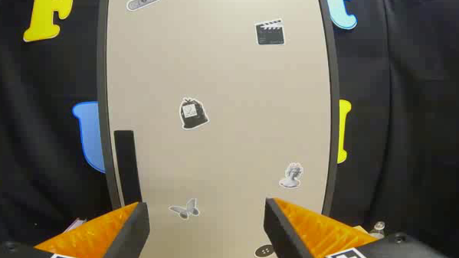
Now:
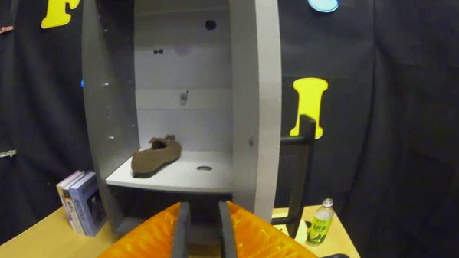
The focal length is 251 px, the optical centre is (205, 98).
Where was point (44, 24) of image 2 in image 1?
[26, 36]
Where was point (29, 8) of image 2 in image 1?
[9, 17]
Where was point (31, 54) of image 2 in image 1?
[11, 72]
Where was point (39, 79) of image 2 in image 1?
[20, 95]
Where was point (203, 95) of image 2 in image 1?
hidden
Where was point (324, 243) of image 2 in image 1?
out of view
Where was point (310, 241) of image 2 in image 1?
out of view
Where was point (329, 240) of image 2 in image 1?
out of view
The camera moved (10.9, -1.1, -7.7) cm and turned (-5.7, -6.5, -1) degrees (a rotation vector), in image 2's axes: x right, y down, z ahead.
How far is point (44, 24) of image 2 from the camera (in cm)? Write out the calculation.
Match in image 1: (26, 36)
Lens distortion: too large to triangulate
Depth ~ 92.8 cm
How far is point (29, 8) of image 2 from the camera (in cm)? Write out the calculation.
Match in image 1: (9, 17)
Lens distortion: too large to triangulate
Depth ~ 91.9 cm
